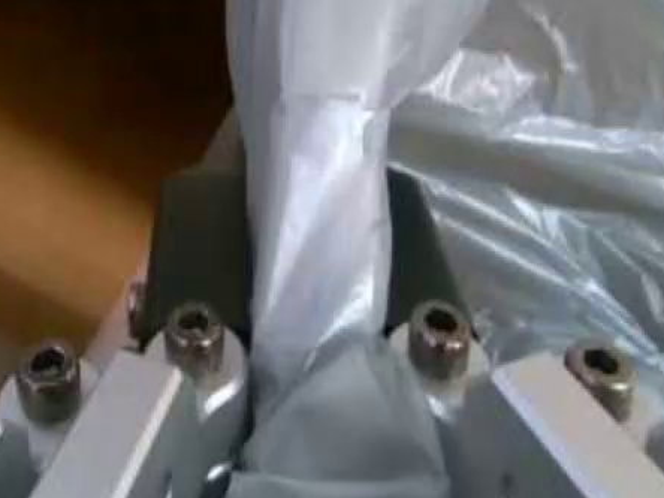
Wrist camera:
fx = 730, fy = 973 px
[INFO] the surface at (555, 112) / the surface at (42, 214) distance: 350 mm.
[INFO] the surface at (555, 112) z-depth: 148 mm.
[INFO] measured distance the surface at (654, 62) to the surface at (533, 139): 23 mm.
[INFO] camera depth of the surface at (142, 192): 478 mm.
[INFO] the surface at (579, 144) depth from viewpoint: 151 mm.
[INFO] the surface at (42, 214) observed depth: 423 mm.
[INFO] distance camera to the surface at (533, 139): 150 mm.
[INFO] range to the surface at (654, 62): 143 mm.
